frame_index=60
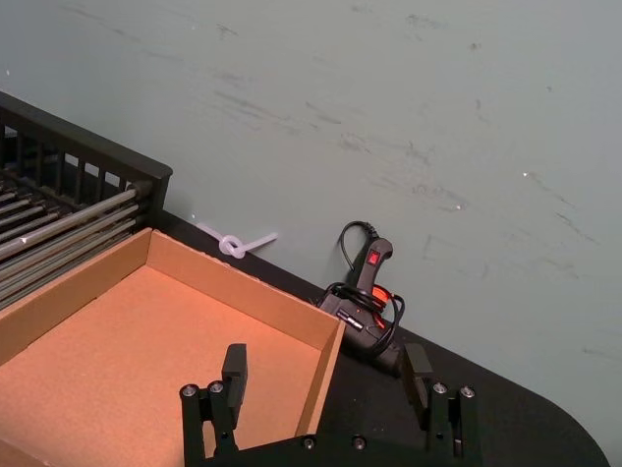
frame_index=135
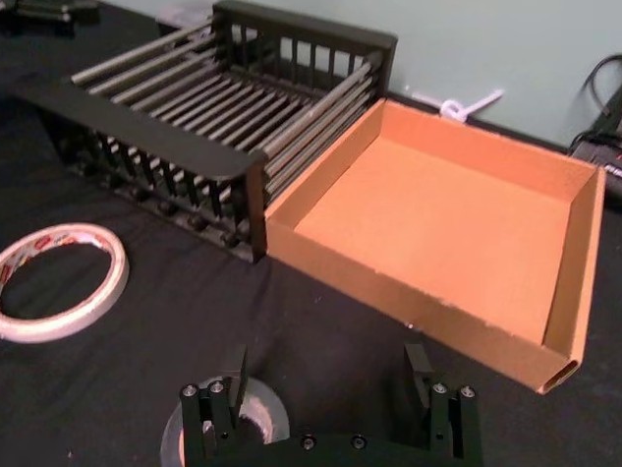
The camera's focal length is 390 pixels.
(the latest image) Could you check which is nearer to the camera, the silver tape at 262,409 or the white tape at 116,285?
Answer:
the silver tape
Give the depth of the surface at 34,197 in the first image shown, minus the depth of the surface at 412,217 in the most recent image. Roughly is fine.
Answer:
6 centimeters
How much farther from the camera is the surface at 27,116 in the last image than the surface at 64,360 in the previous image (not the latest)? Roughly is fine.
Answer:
16 centimeters
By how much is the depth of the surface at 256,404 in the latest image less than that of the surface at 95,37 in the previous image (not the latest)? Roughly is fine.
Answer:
23 centimeters
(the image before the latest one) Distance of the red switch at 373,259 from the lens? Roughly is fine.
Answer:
37 centimeters
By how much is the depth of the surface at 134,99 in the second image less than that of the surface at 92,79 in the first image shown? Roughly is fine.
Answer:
7 centimeters
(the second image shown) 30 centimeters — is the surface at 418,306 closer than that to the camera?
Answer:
yes
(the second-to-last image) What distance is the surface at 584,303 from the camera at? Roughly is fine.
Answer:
36 centimeters
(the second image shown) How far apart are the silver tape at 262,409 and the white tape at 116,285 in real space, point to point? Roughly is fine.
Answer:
13 centimeters
